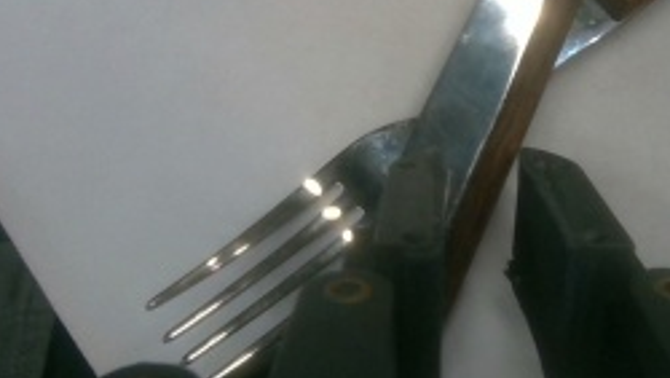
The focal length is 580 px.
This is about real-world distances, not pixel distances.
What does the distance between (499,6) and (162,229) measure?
0.09 meters

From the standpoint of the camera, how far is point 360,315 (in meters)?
0.07

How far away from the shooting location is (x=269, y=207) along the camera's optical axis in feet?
0.42

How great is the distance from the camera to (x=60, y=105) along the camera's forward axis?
139mm

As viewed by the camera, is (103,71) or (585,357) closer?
(585,357)

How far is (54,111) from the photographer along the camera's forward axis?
13.9 cm

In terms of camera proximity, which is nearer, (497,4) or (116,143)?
(497,4)

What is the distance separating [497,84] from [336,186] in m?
0.04

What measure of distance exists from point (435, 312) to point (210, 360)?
6.8 centimetres

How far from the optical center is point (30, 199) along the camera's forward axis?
13.8cm

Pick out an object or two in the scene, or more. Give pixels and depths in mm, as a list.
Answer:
- fork [272, 229]: 125 mm
- knife [489, 63]: 112 mm

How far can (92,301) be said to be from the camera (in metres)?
0.13

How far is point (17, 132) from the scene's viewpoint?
0.14 meters

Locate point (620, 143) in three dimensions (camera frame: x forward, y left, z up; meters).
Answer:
(0.113, -0.059, 0.009)

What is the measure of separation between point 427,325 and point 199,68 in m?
0.08

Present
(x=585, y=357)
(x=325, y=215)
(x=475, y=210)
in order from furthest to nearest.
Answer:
1. (x=325, y=215)
2. (x=475, y=210)
3. (x=585, y=357)

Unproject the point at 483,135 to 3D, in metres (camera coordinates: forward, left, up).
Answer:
(0.111, -0.029, 0.010)

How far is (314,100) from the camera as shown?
0.13 m
